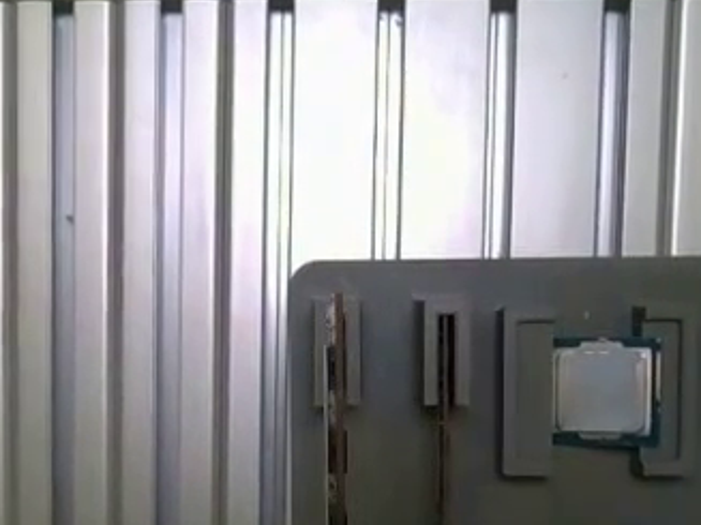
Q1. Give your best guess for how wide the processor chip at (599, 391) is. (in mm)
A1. 33

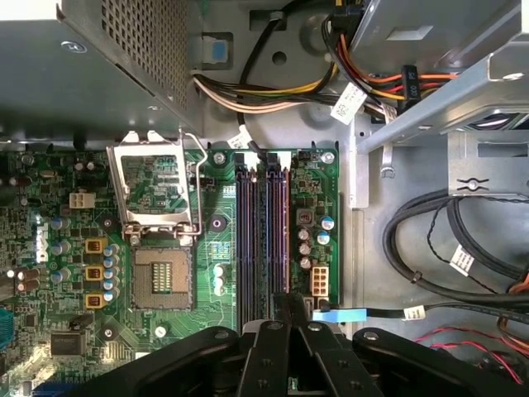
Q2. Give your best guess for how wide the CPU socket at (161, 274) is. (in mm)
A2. 41

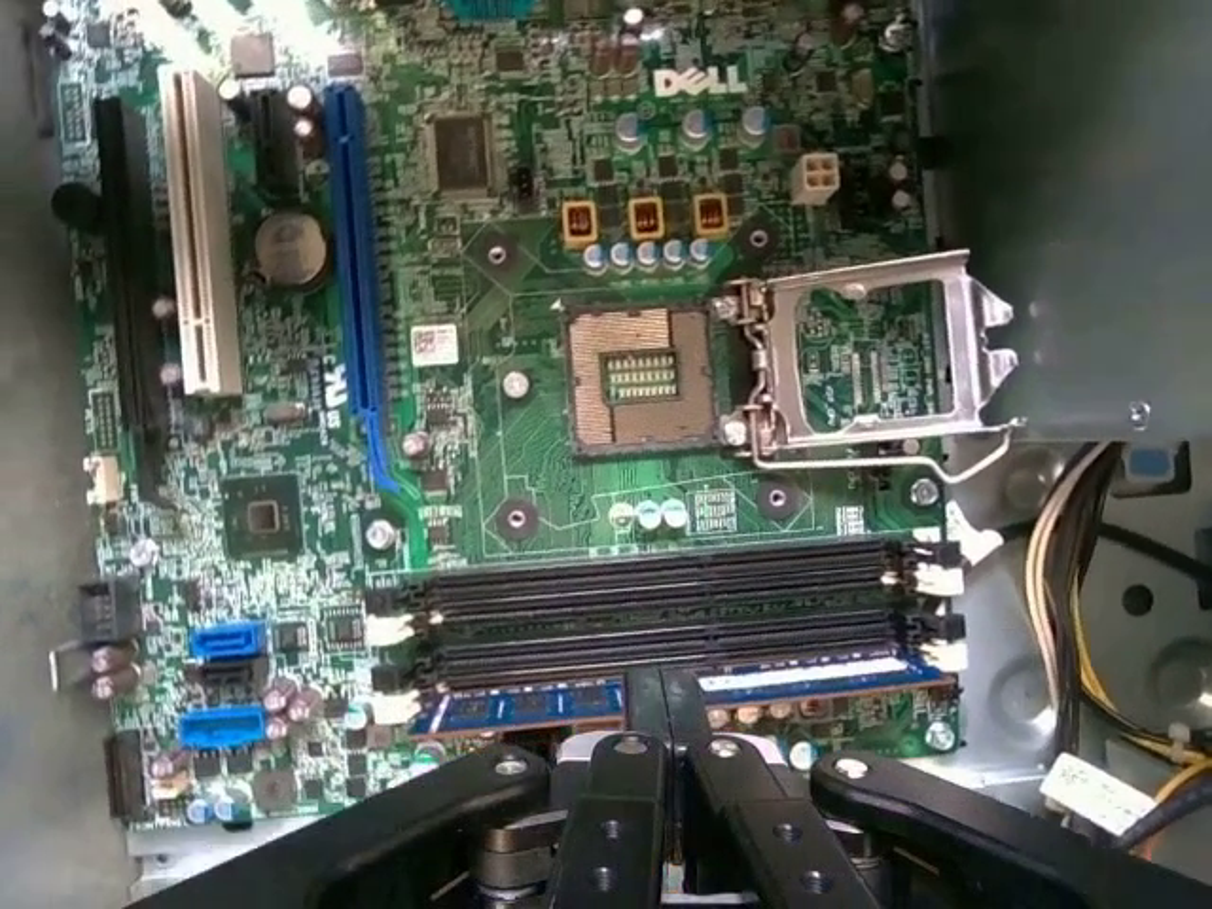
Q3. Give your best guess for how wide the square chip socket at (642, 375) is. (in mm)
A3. 40

